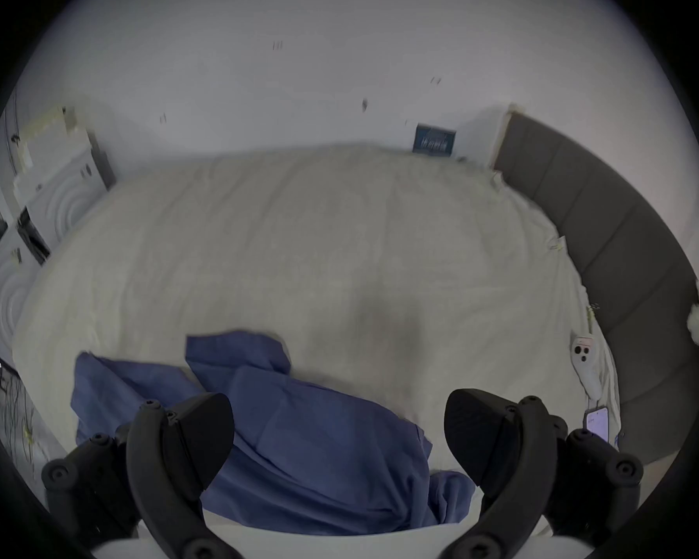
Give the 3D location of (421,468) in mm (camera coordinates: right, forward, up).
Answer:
(79, 171, -198)

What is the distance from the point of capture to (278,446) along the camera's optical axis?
18.3 cm

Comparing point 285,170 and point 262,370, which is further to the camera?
point 285,170

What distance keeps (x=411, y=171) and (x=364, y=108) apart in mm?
387

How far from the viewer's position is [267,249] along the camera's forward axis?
386 mm

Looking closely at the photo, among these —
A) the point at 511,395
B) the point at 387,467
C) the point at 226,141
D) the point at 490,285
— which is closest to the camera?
the point at 387,467

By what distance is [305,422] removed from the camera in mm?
205

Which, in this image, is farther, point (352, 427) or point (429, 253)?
point (429, 253)

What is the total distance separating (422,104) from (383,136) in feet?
0.732

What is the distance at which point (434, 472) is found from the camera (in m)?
0.185

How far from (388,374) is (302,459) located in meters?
0.146

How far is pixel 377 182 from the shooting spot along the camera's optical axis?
22.12 inches

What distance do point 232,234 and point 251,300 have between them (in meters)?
0.182

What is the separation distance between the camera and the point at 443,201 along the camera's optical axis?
50.8 centimetres

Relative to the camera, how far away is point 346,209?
0.470m

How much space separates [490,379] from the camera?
0.251m

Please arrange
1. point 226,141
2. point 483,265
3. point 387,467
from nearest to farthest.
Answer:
point 387,467 < point 483,265 < point 226,141

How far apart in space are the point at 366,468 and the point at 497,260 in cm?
41.9

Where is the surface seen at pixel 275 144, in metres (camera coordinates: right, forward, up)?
(-0.324, 0.837, 0.602)

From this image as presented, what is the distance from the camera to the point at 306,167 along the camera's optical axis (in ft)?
2.046

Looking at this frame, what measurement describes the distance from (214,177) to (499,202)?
0.894 meters

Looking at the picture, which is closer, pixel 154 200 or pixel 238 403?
pixel 238 403

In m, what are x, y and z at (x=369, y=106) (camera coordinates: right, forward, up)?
(0.086, 0.717, 0.694)
